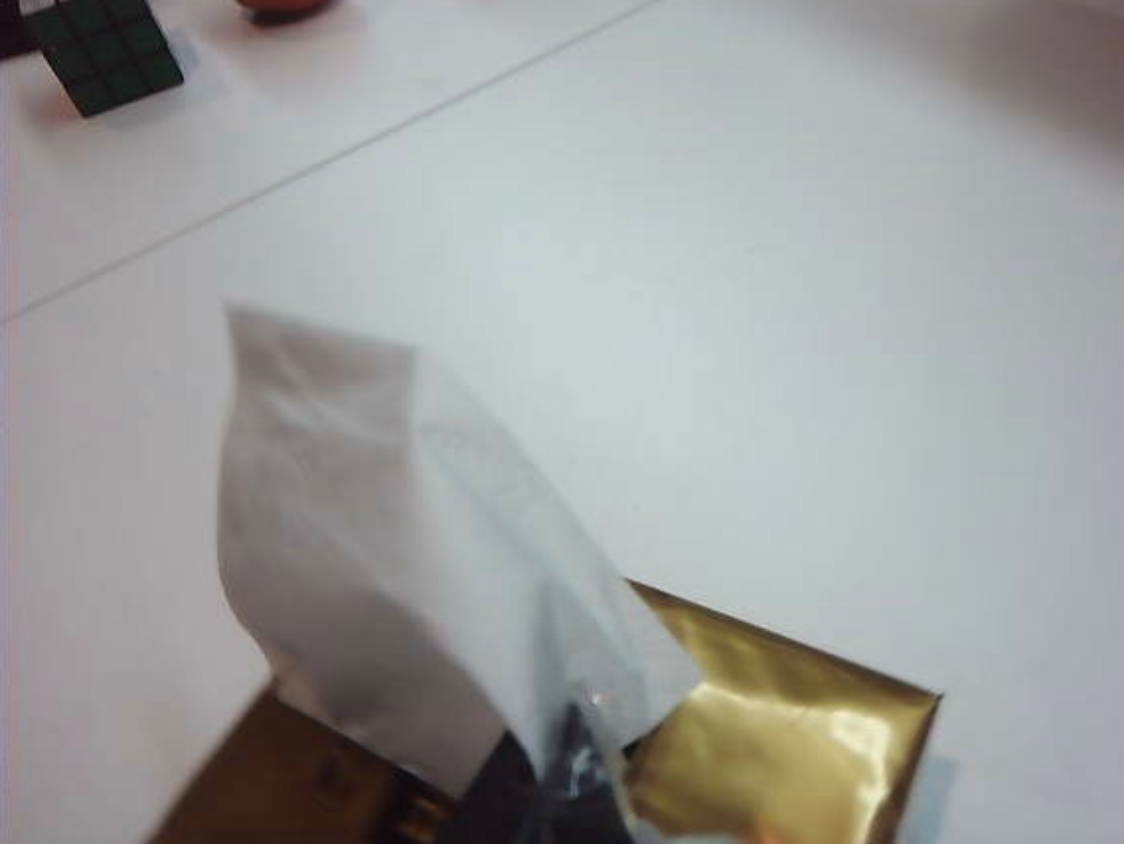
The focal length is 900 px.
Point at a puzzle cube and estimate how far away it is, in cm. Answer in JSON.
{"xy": [99, 28], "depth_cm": 46.8}
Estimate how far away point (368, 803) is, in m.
0.170
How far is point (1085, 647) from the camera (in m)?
0.241
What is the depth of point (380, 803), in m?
0.169
